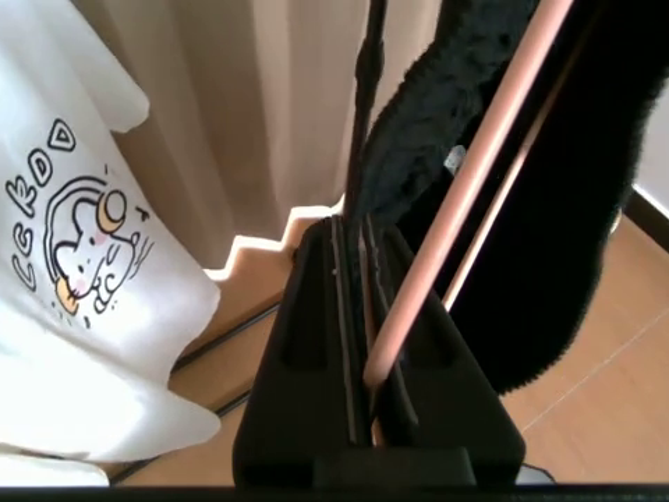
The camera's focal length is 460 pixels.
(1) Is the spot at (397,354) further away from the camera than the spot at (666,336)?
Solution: No
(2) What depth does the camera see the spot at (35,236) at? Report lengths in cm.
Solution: Approx. 41.4 cm
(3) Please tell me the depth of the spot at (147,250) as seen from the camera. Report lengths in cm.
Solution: Approx. 58.8 cm
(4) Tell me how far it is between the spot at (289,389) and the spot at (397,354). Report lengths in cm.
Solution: Approx. 2.2 cm
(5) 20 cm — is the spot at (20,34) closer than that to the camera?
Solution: No
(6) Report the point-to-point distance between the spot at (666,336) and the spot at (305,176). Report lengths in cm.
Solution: Approx. 113.9 cm
